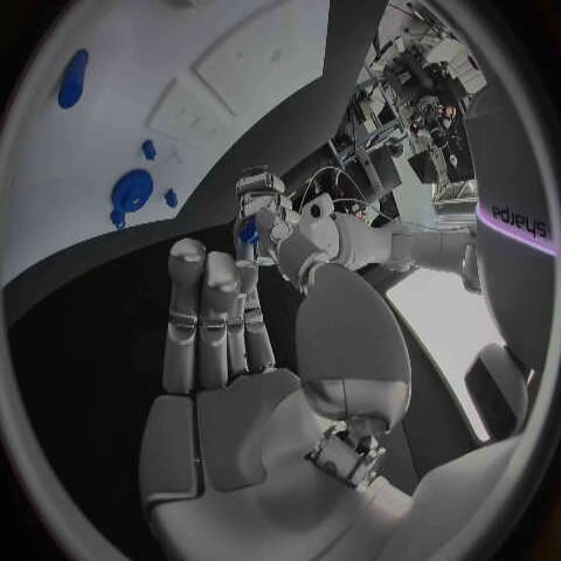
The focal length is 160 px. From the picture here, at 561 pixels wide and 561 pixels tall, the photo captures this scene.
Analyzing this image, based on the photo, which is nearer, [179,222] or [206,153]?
[206,153]

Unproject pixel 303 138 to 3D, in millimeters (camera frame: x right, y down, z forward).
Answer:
(84, -349, 407)

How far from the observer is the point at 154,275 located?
586mm

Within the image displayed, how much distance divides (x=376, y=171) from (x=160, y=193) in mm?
1480

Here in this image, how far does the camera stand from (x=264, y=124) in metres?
0.25

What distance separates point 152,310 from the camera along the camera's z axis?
0.52 meters

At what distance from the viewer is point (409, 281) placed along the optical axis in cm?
187.2

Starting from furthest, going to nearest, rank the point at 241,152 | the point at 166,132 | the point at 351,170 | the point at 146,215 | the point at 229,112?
the point at 351,170 → the point at 241,152 → the point at 146,215 → the point at 229,112 → the point at 166,132

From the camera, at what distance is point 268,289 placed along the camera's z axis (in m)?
1.68

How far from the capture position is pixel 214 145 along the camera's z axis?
21.0 cm

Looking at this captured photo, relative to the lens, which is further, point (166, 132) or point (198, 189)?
point (198, 189)

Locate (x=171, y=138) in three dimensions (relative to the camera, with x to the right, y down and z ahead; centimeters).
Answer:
(-12.9, -14.0, 13.8)

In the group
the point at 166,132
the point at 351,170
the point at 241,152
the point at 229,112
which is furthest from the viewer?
the point at 351,170

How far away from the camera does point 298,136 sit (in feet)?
1.24

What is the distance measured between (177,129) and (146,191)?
0.263ft

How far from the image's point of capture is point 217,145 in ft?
0.71

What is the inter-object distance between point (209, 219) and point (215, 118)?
395mm

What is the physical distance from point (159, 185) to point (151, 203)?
3.9 cm

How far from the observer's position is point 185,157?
7.34 inches

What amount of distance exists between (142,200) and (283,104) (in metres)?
0.27

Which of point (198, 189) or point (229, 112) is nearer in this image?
point (229, 112)

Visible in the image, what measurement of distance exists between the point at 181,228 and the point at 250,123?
1.029 ft

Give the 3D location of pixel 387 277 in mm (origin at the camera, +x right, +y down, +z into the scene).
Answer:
(1936, -30, 2328)
